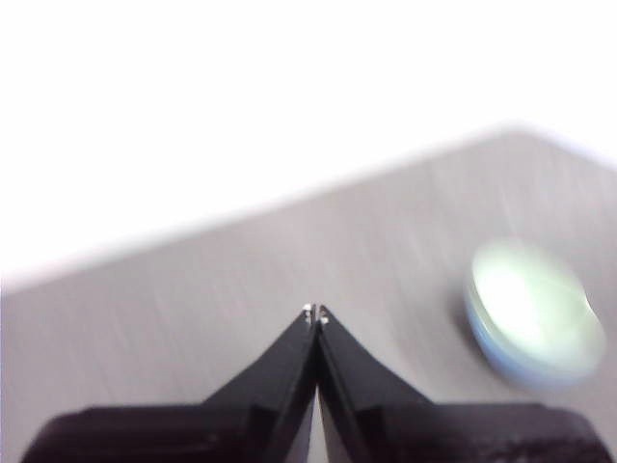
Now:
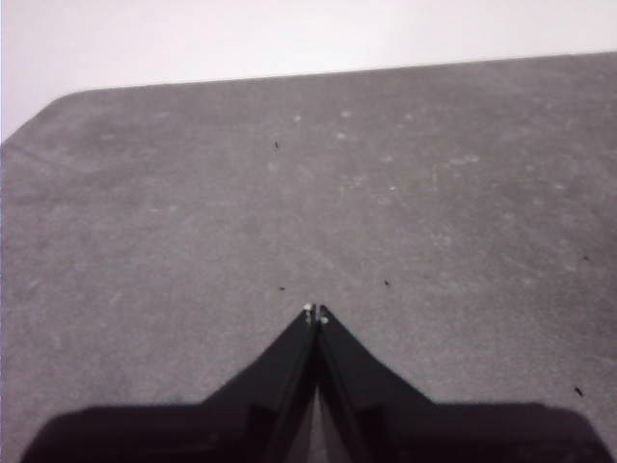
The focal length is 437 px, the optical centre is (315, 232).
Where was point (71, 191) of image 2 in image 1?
out of view
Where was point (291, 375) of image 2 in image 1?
on the gripper
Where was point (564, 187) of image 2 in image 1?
hidden
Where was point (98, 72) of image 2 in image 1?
out of view
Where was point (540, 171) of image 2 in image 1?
hidden
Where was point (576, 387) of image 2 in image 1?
out of view
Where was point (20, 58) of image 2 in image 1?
out of view
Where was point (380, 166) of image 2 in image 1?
hidden
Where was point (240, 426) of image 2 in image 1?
on the gripper
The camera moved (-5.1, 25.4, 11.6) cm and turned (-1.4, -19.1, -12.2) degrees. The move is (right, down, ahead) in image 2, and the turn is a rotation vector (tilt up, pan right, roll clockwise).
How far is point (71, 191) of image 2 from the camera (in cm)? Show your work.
In image 1: out of view, so can't triangulate
Estimated depth ≈ 44.5 cm
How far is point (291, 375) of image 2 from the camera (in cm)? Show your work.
In image 1: it moves with the camera, so can't triangulate
Estimated depth ≈ 8.9 cm
